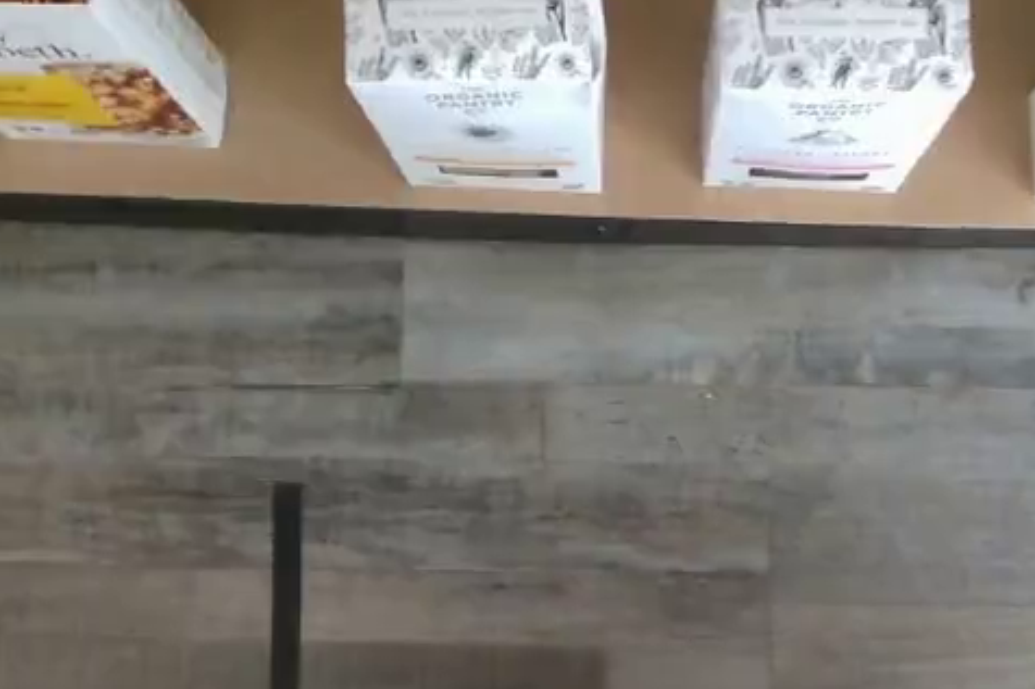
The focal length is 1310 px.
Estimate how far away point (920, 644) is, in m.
0.85
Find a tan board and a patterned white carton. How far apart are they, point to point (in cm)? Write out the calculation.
Tan board: pixel (301, 146), depth ≈ 81.6 cm
Patterned white carton: pixel (475, 59), depth ≈ 63.1 cm
Offset across the image ≈ 13.0 cm
Depth offset = 81.6 − 63.1 = 18.5 cm
Straight-line distance = √(offset across the image² + depth offset²) = √(13.0² + 18.5²) = 22.6 cm
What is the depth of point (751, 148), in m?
0.73
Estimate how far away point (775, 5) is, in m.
0.64
